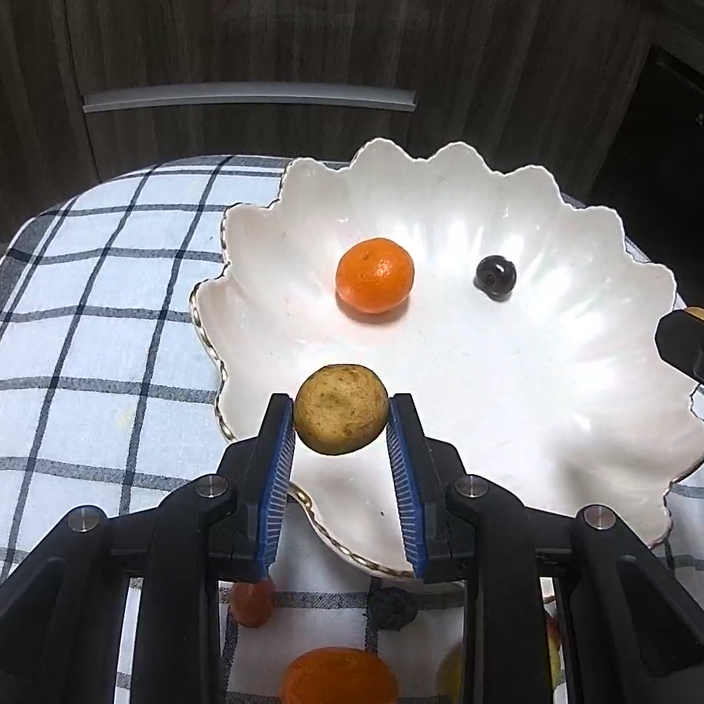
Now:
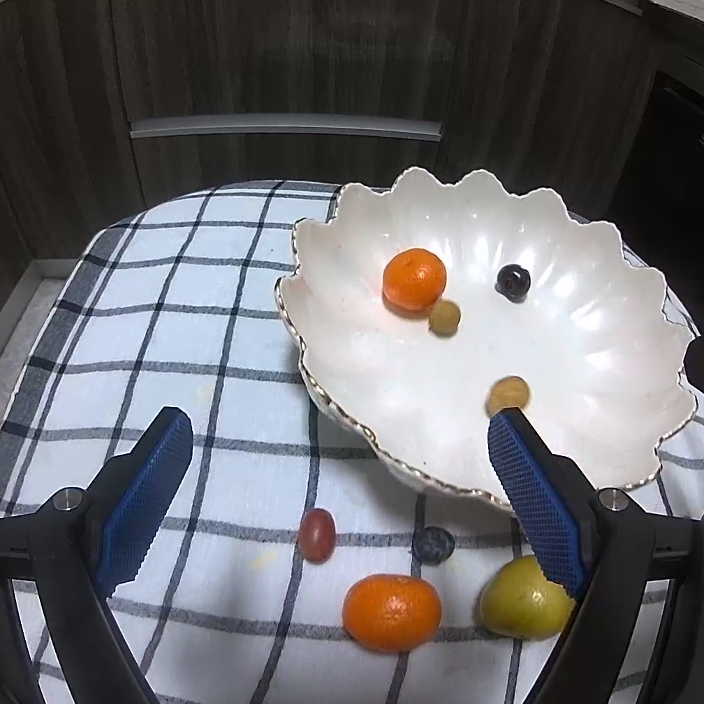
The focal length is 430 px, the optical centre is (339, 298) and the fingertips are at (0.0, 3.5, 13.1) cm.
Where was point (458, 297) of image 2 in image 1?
[429, 295]
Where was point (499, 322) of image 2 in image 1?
[477, 325]
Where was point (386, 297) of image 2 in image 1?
[340, 298]
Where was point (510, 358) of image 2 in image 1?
[490, 369]
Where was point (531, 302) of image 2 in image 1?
[515, 301]
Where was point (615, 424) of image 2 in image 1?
[614, 455]
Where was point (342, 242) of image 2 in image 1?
[288, 229]
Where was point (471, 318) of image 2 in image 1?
[443, 321]
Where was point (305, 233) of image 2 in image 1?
[237, 223]
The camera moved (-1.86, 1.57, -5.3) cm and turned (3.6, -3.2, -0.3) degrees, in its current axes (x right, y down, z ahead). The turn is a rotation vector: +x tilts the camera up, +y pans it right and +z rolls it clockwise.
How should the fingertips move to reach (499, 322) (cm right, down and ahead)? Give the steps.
Same point in image 1: (477, 325)
Lens distortion: small
With the camera's turn undone = (477, 325) rotated by (-3.6, 3.2, 0.3) degrees = (505, 354)
Parallax in y = 354 - 322 = 32 px
Pixels from centre = 354 - 298 = 56 px
Depth = (focal length * move down - pixels from centre * move ahead) / parallax = (430 * 1.57 - 56 * (-5.3)) / 32 = (675.1 - (-296.8)) / 32 = 971.9 / 32 = 30.4 cm
Right of the camera ~ 11.9 cm
Down from the camera ~ 1.8 cm
From the fingertips = (right, down, depth) - fingertips = (11.9, 1.8, 30.4) - (0.0, 3.5, 13.1) = (11.9, -1.7, 17.3) cm
Would closing now pinch that exact spot? no
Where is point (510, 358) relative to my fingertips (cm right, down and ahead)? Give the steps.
Same point in image 1: (490, 369)
Lens distortion: small
With the camera's turn undone = (490, 369) rotated by (-3.6, 3.2, 0.3) degrees = (519, 400)
Parallax in y = 400 - 358 = 42 px
Pixels from centre = 400 - 298 = 102 px
Depth = (focal length * move down - pixels from centre * move ahead) / parallax = (430 * 1.57 - 102 * (-5.3)) / 42 = (675.1 - (-540.6)) / 42 = 1215.7 / 42 = 28.9 cm
Right of the camera ~ 12.4 cm
Down from the camera ~ 4.3 cm
From the fingertips = (right, down, depth) - fingertips = (12.4, 4.3, 28.9) - (0.0, 3.5, 13.1) = (12.4, 0.8, 15.8) cm
Would closing now pinch that exact spot? no
